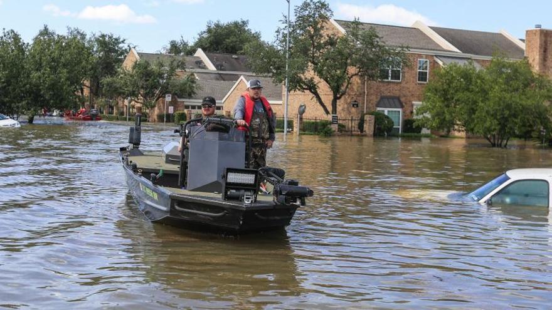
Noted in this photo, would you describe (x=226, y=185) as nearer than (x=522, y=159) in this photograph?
Yes

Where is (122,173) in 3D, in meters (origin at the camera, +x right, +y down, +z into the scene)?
(-3.80, 0.46, 19.02)

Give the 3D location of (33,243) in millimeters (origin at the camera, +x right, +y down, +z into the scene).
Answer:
(-3060, 1116, 9727)

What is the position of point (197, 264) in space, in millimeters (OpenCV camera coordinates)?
(-887, 1246, 8750)

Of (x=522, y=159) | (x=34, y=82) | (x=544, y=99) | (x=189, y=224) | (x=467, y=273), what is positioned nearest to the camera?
(x=467, y=273)

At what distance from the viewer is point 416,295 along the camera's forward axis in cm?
760

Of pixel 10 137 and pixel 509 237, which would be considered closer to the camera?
pixel 509 237

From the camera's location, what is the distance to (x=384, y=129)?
5453 centimetres

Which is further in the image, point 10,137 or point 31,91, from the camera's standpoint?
point 31,91

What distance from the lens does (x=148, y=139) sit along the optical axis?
37969 millimetres

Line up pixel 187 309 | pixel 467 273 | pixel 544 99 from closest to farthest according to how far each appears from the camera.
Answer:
1. pixel 187 309
2. pixel 467 273
3. pixel 544 99

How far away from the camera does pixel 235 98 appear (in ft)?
238

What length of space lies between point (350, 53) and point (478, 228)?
42.7 m

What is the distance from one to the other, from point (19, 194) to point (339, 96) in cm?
4256

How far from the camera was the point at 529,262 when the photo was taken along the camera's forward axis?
9266 millimetres

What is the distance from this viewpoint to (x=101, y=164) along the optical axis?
21.7 m

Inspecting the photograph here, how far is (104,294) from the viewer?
731 cm

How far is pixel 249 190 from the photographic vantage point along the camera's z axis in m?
9.56

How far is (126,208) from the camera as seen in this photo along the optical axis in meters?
13.1

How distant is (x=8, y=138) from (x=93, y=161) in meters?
13.2

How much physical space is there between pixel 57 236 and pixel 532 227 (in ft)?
22.7

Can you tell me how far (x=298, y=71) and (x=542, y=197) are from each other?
41205 millimetres

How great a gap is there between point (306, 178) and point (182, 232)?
881 centimetres
